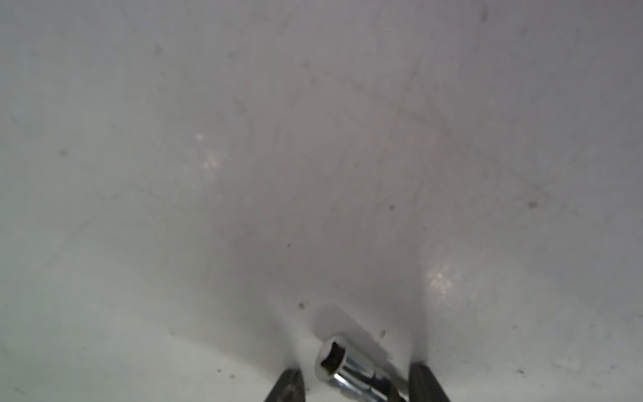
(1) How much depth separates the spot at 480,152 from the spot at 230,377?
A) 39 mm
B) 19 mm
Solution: A)
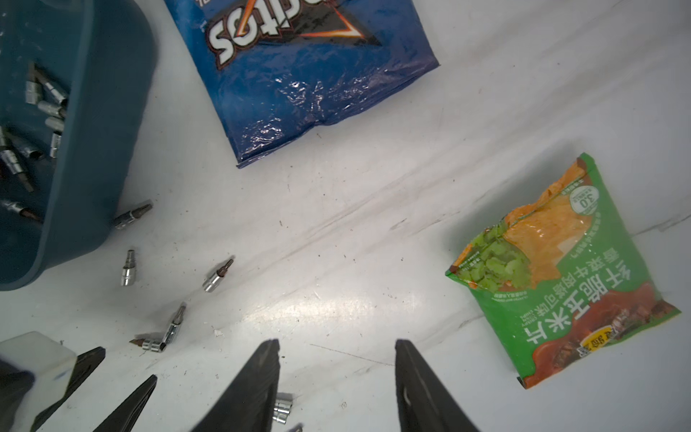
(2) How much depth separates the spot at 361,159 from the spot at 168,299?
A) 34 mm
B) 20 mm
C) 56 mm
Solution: A)
